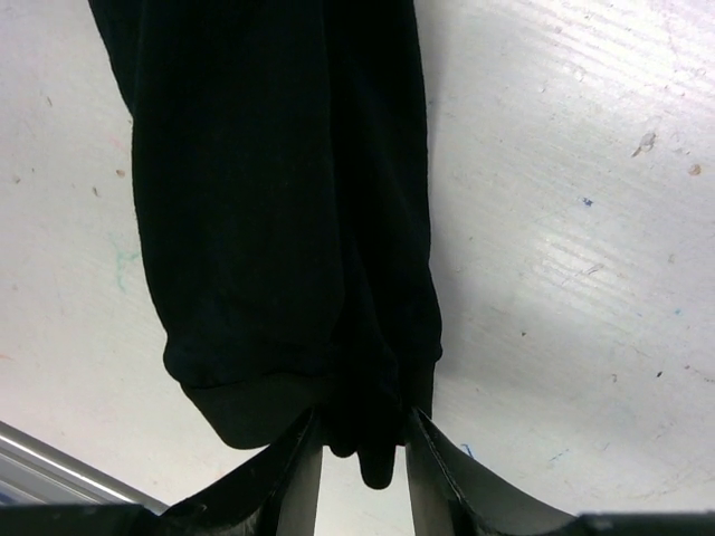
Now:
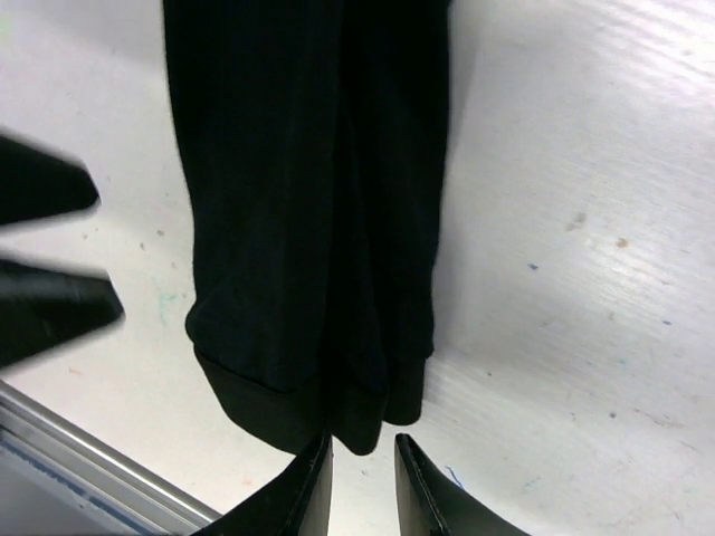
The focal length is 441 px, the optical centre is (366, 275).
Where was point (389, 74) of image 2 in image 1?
moved
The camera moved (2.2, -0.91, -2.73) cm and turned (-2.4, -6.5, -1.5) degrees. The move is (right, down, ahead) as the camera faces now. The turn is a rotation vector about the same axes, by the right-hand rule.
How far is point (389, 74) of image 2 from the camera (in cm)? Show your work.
Match in image 1: it moved, so can't triangulate
Depth ≈ 11.3 cm
